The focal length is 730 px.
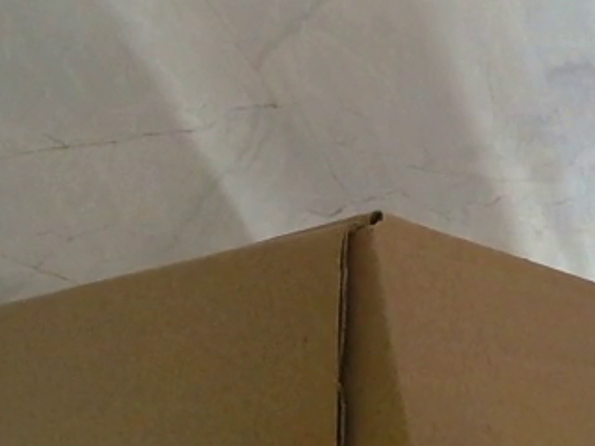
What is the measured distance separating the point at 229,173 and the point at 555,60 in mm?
328

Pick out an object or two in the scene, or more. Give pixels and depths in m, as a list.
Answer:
- paper box (108, 389): 0.129 m

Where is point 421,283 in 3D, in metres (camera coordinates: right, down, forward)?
(0.016, 0.008, 0.095)

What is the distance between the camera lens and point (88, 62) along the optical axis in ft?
0.805

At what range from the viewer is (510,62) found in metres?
0.461

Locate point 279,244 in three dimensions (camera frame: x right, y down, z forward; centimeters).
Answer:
(-0.2, 0.3, 10.3)

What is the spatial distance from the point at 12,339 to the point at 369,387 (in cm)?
10.3

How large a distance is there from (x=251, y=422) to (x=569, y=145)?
462mm

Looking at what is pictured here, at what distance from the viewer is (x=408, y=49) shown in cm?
38.0

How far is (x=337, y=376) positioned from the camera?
0.090m

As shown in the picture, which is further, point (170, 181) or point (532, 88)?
point (532, 88)

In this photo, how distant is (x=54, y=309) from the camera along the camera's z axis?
0.497ft

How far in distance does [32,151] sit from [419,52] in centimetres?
22.6

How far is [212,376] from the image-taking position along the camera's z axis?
0.107 meters

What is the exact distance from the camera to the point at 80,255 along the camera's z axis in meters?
0.233

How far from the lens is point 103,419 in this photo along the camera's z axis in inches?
5.04

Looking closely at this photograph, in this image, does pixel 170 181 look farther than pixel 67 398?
Yes

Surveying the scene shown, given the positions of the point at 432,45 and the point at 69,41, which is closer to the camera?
the point at 69,41
